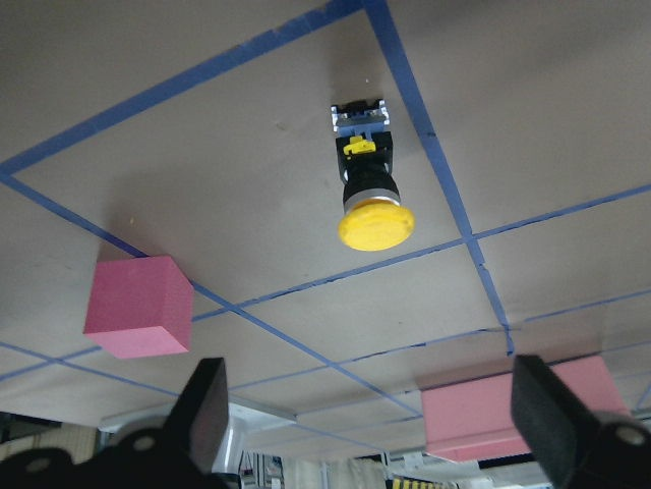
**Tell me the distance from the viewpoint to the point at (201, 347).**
~55.7 cm

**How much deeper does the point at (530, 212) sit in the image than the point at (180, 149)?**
~9.6 cm

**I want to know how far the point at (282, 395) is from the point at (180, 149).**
~59.4 cm

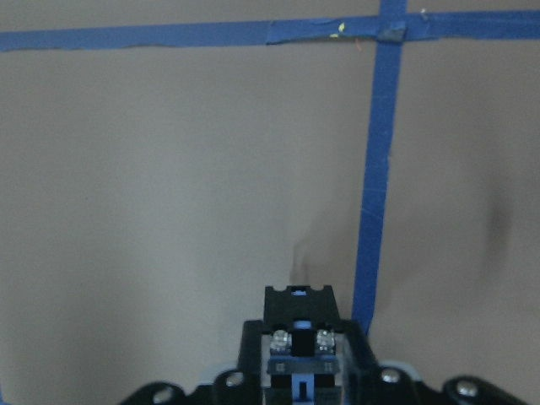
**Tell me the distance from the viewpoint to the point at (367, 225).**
~17.1 cm

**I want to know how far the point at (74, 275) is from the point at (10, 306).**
~6.1 cm

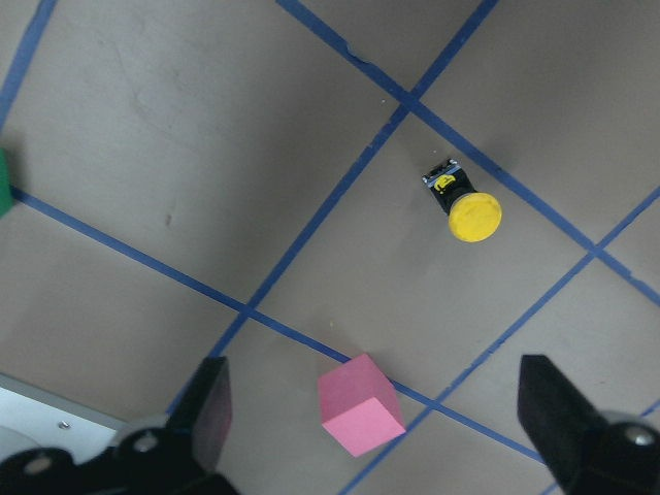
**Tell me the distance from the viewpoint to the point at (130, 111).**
~35.3 cm

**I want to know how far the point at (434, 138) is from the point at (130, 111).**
~23.3 cm

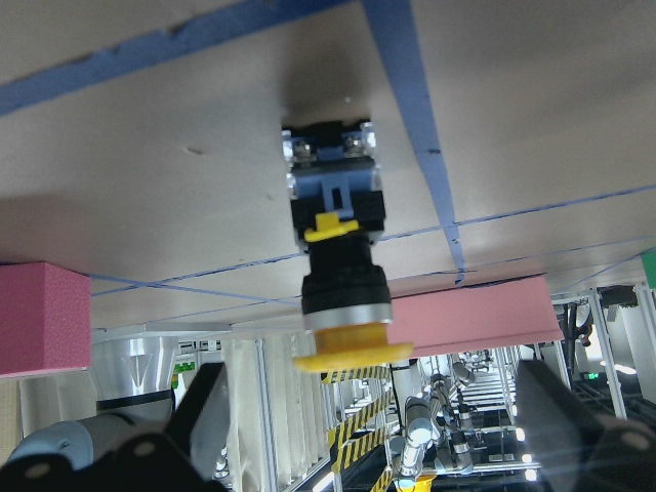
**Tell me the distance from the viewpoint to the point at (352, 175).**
~14.9 cm

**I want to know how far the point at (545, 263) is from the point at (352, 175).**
~55.4 cm

